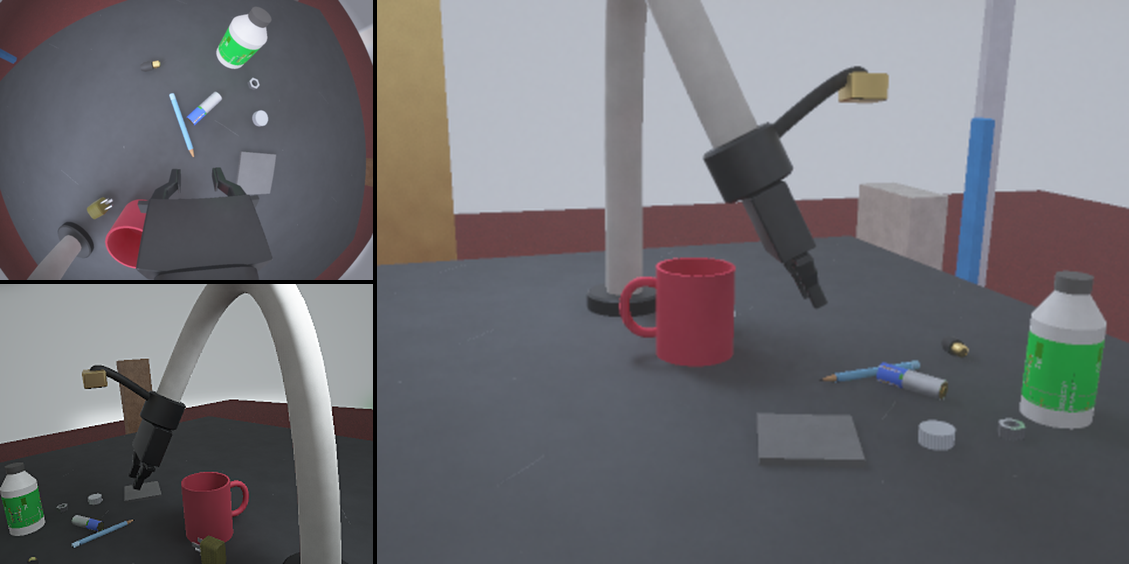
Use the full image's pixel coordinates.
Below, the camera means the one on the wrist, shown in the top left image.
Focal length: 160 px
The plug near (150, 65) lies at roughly 0.233 metres from the camera.
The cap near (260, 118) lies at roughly 0.257 metres from the camera.
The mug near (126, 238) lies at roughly 0.215 metres from the camera.
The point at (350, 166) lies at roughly 0.309 metres from the camera.
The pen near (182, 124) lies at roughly 0.248 metres from the camera.
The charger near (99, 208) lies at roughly 0.208 metres from the camera.
